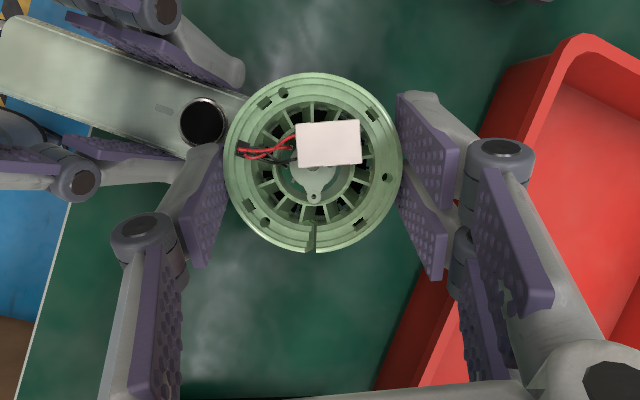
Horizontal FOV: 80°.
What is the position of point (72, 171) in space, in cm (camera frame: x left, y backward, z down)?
(7.7, -11.9, -0.9)

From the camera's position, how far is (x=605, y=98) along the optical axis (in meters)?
0.225

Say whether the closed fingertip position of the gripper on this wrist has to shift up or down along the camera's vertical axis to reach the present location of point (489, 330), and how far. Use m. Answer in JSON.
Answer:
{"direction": "down", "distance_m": 0.034}

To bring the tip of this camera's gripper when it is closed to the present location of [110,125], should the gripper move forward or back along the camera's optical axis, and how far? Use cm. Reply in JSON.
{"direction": "forward", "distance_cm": 2.4}

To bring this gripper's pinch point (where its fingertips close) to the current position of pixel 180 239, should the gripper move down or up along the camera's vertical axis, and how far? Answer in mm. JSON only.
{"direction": "down", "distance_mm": 18}

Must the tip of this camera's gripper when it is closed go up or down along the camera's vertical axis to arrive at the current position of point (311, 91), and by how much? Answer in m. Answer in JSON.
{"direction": "up", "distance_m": 0.030}

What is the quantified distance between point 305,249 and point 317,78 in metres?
0.059

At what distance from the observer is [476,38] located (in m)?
0.212

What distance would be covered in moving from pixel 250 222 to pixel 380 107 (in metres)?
0.059

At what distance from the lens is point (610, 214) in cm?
25.1

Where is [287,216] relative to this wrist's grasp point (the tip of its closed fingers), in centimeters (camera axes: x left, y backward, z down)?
(1.0, -1.4, 1.3)

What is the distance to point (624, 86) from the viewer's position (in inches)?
7.94

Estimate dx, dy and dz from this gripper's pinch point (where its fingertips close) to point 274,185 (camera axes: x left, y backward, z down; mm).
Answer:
(15, -17, 2)

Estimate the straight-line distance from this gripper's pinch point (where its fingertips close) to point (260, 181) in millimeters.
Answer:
28

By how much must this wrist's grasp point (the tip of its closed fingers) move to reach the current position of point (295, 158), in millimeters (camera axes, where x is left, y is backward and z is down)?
(6, -2, -7)

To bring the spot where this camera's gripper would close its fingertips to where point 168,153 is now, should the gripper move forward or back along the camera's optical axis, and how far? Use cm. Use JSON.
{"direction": "forward", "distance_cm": 2.9}

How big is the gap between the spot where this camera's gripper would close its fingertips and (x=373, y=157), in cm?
2.4

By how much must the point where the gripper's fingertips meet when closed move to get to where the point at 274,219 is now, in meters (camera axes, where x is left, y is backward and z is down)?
(0.014, -0.008, 0.014)

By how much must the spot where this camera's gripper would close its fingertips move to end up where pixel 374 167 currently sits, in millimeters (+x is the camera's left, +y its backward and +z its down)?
(-22, -7, -4)

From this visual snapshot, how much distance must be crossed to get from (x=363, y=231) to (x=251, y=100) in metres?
0.059
